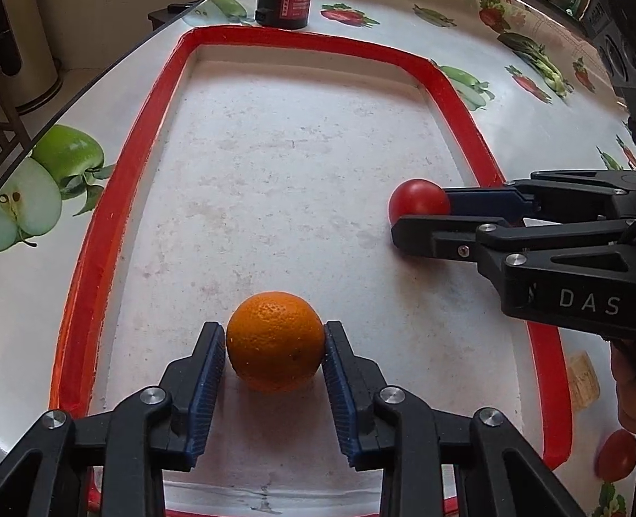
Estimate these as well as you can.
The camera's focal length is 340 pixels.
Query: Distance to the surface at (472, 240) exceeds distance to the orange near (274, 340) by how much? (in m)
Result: 0.021 metres
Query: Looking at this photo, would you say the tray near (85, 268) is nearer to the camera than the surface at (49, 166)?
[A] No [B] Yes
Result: B
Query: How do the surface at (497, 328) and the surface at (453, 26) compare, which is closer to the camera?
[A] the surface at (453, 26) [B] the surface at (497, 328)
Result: B
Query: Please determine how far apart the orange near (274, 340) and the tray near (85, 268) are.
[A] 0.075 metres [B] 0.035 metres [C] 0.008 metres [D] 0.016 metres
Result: A
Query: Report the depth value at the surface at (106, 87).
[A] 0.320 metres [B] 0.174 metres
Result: B
